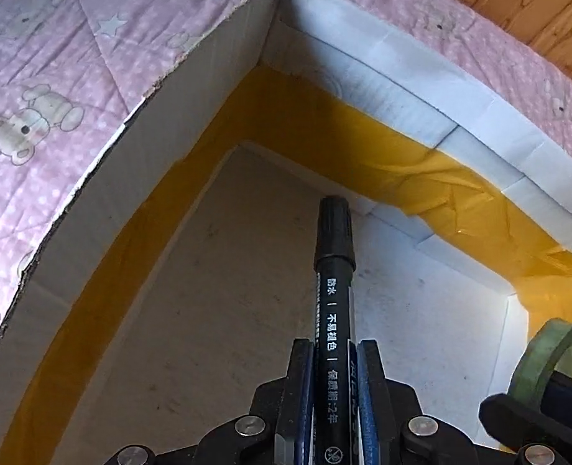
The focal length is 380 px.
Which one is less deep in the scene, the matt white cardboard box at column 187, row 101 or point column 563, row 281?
the matt white cardboard box at column 187, row 101
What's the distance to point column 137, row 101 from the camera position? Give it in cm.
22.5 cm
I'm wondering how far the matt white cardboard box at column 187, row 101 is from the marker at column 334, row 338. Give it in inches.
3.4 in
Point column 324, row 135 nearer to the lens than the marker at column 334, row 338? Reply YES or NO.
NO
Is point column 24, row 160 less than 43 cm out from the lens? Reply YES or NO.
YES
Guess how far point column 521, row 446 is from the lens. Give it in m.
0.089 m
